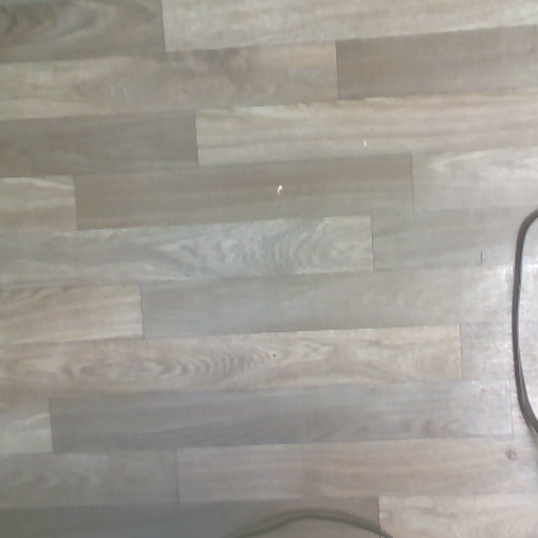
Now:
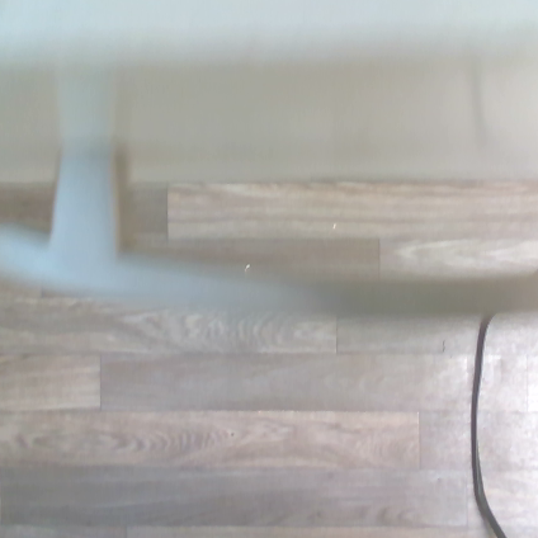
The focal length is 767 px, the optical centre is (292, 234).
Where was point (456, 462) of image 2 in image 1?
[498, 372]
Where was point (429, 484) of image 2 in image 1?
[472, 394]
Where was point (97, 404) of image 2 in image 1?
[139, 332]
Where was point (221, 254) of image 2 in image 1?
[253, 178]
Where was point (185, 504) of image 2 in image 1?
[232, 425]
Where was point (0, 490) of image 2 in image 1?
[50, 420]
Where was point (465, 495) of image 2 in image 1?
[509, 404]
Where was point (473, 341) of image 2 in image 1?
[512, 252]
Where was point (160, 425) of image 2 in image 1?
[202, 350]
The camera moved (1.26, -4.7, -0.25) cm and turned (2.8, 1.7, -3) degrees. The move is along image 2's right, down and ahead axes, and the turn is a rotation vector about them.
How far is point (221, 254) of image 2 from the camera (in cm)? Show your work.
Match in image 1: (253, 178)
Lens distortion: small
Corrected for the turn = (253, 178) rotated by (-2.8, -1.7, 3) degrees = (232, 213)
Shift in y = 213 - 254 = -41 px
Pixels from centre = 213 - 234 = -21 px
Depth = (focal length · move down - pixels from centre · move ahead) / shift = (767 · (-4.7) - (-21) · (-0.25)) / (-41) = (-3604.9 - 5.25) / (-41) = -3610.15 / (-41) = 88.1 cm
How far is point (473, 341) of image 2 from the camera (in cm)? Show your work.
Match in image 1: (512, 252)
Lens distortion: small
Corrected for the turn = (512, 252) rotated by (-2.8, -1.7, 3) degrees = (486, 300)
Shift in y = 300 - 341 = -41 px
Pixels from centre = 300 - 234 = 66 px
Depth = (focal length · move down - pixels from centre · move ahead) / shift = (767 · (-4.7) - 66 · (-0.25)) / (-41) = (-3604.9 - (-16.5)) / (-41) = -3588.4 / (-41) = 87.5 cm
